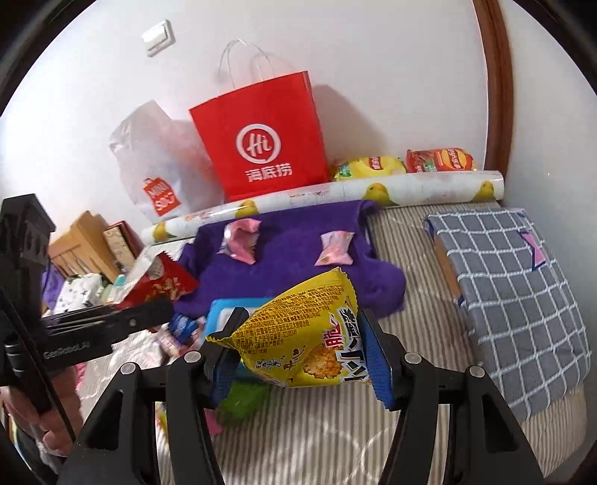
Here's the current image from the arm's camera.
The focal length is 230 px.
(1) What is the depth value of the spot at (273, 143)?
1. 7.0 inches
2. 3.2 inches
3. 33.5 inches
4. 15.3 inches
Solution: 4
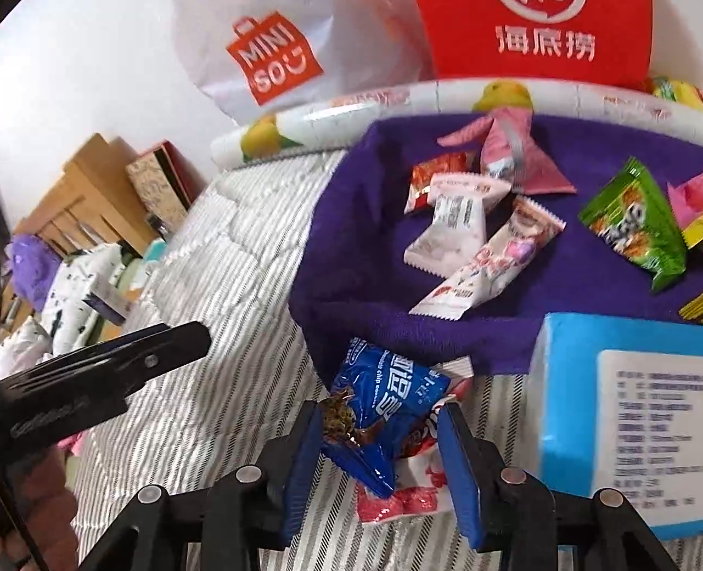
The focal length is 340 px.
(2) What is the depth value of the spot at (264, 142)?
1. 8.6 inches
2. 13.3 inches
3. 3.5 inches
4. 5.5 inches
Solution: 2
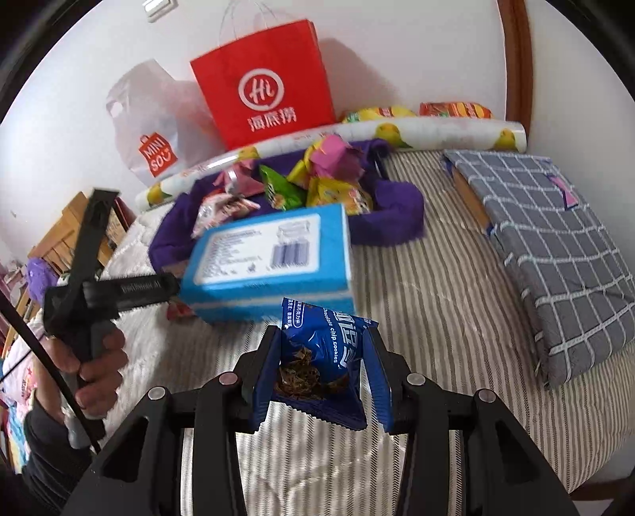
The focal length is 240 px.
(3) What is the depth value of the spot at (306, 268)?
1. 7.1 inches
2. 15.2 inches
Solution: 1
